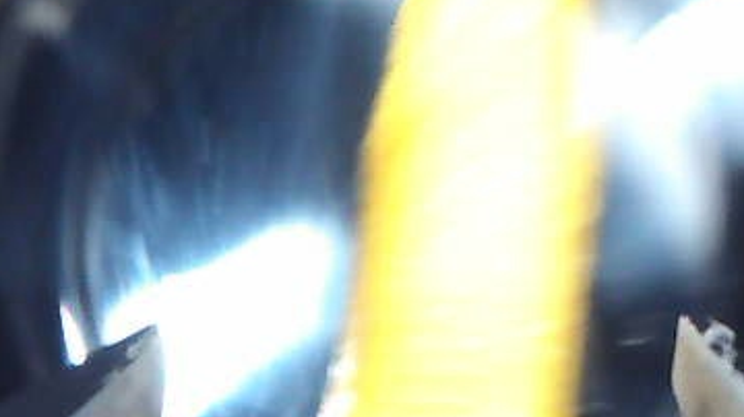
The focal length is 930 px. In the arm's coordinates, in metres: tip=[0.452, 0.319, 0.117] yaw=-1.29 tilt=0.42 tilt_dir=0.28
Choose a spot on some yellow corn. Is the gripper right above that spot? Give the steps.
Yellow corn: pixel (466, 298)
Where the gripper would land: (438, 341)
Error right in the picture ≈ 0.004 m
Error up in the picture ≈ 0.006 m
Picture right, in the arm's axes = (cos(yaw), sin(yaw)) = (cos(-1.29), sin(-1.29)) = (0.277, -0.961)
Picture up, in the arm's axes = (-sin(yaw), cos(yaw)) = (0.961, 0.277)
Move = error right × picture right + error up × picture up = 0.004 × (0.277, -0.961) + 0.006 × (0.961, 0.277) = (0.007, -0.002) m
Target = tip + move = (0.452, 0.319) + (0.007, -0.002) = (0.459, 0.317) m
Distance to move = √(0.007² + (-0.002)²) = 0.007 m
Lined up (within 0.02 m)? 0.007 < 0.02, so yes
